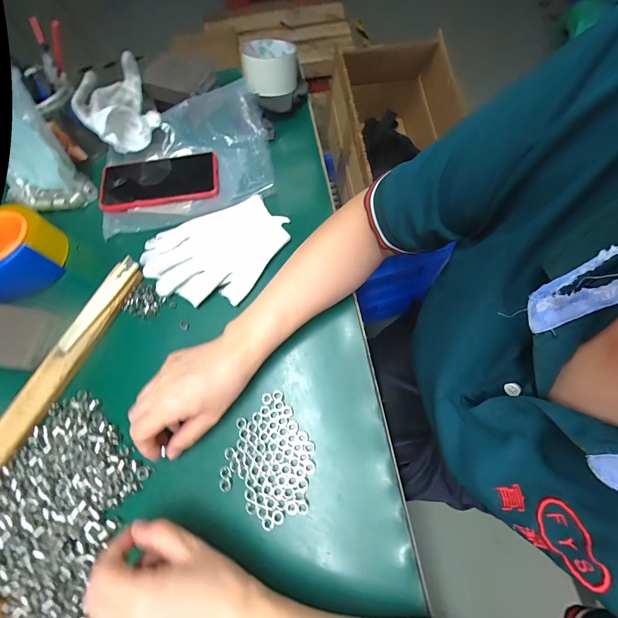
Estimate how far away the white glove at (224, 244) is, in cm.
36.8
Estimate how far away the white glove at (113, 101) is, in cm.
43.2
